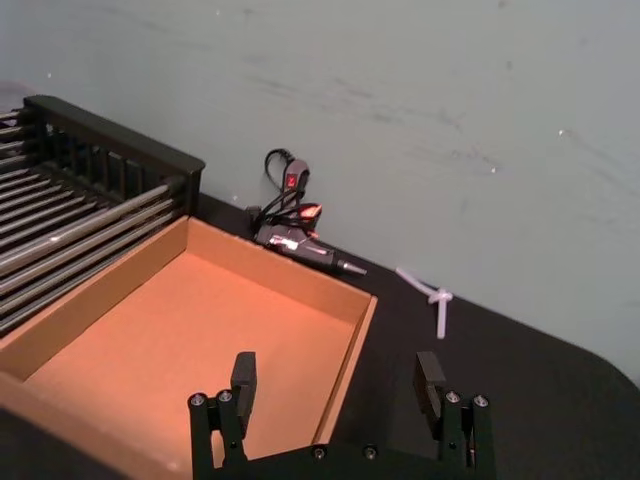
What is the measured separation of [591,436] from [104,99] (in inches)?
25.33

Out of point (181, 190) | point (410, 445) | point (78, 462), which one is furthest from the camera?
point (181, 190)

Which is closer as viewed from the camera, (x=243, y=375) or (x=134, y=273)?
(x=243, y=375)

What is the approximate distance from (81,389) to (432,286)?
35.4 centimetres

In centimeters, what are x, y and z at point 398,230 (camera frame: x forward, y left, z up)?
(44.0, -8.5, 1.7)

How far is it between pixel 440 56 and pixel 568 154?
144 mm

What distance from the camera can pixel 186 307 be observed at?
0.341 meters

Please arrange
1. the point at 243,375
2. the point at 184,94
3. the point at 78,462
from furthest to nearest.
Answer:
the point at 184,94
the point at 78,462
the point at 243,375

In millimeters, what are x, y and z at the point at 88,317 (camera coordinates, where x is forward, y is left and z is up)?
(294, 176, -54)

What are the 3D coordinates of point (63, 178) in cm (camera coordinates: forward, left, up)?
(43.2, 28.7, 7.5)

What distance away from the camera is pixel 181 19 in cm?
41.7

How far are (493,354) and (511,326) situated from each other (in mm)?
61

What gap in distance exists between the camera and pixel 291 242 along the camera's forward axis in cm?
42.0

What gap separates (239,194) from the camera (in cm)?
49.3

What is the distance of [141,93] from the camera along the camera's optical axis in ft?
1.565

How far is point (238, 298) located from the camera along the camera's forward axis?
36.5cm

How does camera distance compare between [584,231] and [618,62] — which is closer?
[618,62]

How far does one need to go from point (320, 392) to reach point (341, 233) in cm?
20.9

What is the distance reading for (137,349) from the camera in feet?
0.967

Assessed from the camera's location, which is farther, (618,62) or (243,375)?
(618,62)

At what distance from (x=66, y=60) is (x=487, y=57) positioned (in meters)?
0.499

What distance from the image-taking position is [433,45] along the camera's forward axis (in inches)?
13.54

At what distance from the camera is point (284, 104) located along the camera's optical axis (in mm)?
418
